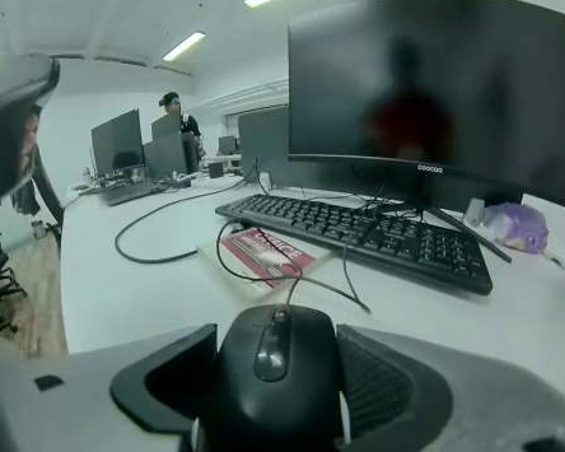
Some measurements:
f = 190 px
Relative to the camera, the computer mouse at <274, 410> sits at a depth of 6.2 centimetres.
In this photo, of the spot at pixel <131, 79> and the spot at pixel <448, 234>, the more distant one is the spot at pixel <131, 79>.
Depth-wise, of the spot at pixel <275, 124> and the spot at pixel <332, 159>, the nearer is the spot at pixel <332, 159>.
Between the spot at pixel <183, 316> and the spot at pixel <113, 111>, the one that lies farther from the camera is the spot at pixel <113, 111>.
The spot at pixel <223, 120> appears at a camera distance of 498.4 centimetres.
